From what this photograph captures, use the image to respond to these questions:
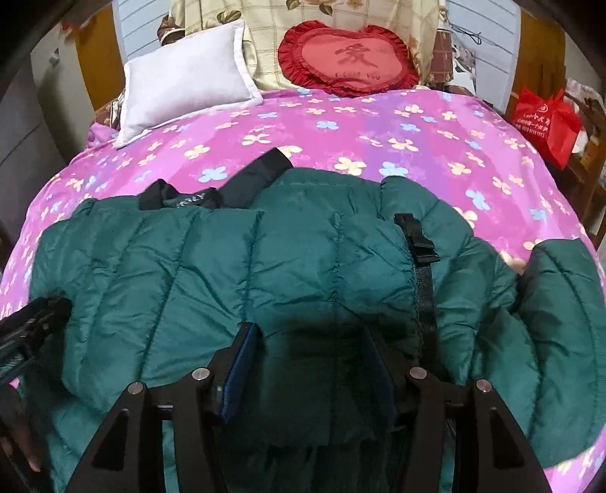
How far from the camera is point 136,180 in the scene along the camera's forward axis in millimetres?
284

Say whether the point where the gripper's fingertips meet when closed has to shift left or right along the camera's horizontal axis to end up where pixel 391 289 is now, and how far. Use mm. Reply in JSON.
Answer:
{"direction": "right", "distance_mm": 41}

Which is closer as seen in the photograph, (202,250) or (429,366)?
(429,366)

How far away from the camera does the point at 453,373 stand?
92 mm

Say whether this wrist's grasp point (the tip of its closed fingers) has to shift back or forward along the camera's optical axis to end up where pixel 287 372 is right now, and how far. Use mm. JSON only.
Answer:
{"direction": "back", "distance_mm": 29}

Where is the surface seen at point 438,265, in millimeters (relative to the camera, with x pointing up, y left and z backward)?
(2, -83, -129)

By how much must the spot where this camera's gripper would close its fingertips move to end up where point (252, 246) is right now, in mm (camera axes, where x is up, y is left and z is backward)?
(49, 31, -1)

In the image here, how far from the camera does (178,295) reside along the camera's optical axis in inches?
4.53

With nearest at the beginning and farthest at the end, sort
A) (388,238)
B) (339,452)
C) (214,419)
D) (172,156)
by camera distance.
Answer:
(214,419), (339,452), (388,238), (172,156)

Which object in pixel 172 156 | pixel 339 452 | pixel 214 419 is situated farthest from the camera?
pixel 172 156

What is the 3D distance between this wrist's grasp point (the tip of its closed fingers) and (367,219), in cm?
7.5

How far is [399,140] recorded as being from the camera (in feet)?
0.977

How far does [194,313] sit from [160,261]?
0.044 metres

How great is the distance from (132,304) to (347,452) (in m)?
0.139

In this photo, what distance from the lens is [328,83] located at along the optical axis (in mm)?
544

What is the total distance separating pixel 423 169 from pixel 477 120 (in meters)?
0.403

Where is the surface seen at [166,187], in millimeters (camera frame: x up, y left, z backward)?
(89, 150, -211)

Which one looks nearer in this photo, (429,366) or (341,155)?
(429,366)

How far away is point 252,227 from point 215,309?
0.172 feet

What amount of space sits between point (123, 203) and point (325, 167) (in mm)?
243

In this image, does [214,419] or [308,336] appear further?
[308,336]

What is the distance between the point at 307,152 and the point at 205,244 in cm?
20.7

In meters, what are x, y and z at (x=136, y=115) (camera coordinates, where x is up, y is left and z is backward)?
(0.414, 0.454, -0.402)

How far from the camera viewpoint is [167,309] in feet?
0.361

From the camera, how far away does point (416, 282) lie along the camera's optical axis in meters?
0.105

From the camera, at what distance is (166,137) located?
37.9 centimetres

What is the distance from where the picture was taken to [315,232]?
0.430ft
